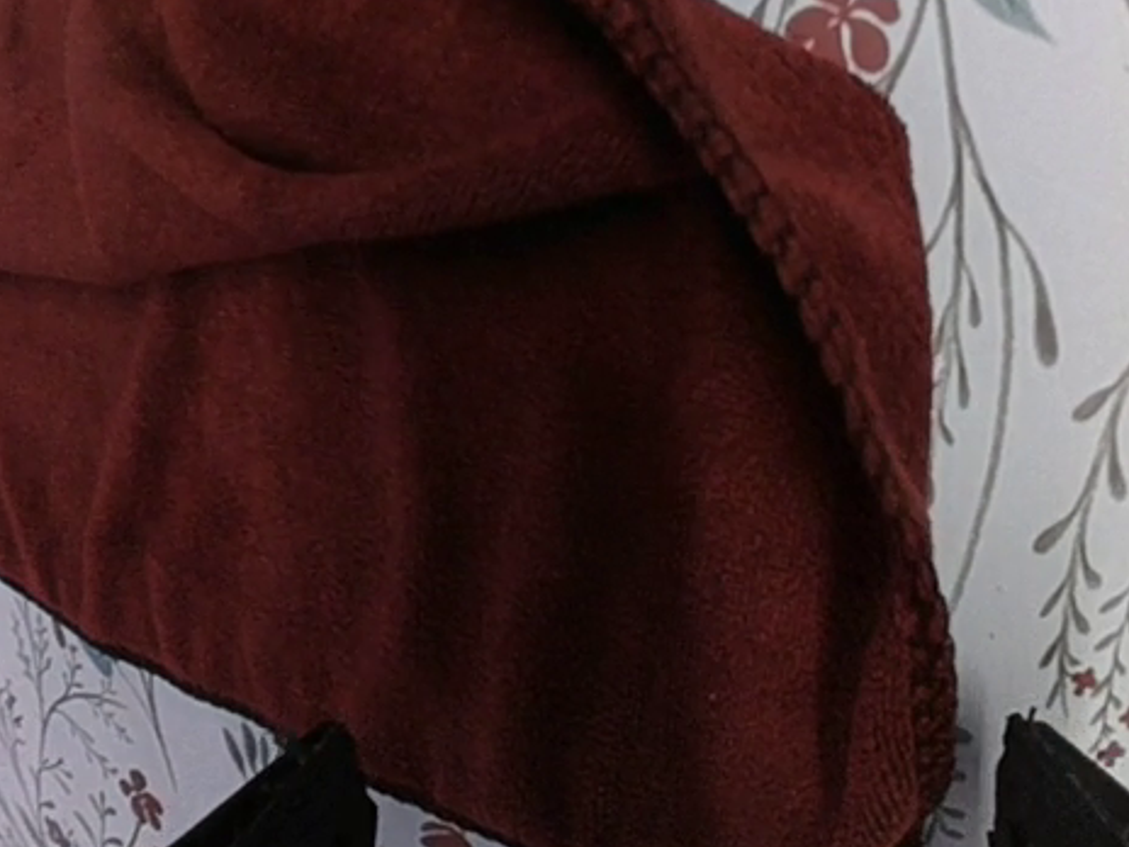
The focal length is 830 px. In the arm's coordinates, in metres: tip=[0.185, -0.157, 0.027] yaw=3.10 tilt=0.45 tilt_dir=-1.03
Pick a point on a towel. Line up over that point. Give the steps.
Towel: pixel (434, 300)
Going straight down, the gripper lands at: (721, 696)
Offset right in the image ≈ -0.043 m
Offset up in the image ≈ 0.058 m
Image right, in the arm's axes = (cos(yaw), sin(yaw)) = (cos(3.10), sin(3.10)) = (-0.999, 0.042)
Image up, in the arm's axes = (-sin(yaw), cos(yaw)) = (-0.042, -0.999)
Move = offset right · image right + offset up · image up = -0.043 · (-0.999, 0.042) + 0.058 · (-0.042, -0.999) = (0.041, -0.060) m
New position = tip + move = (0.185, -0.157) + (0.041, -0.060) = (0.226, -0.217) m
Distance to move = √(0.041² + (-0.060)²) = 0.073 m
Lined up before moving (within 0.02 m)? 0.073 ≥ 0.02, so no
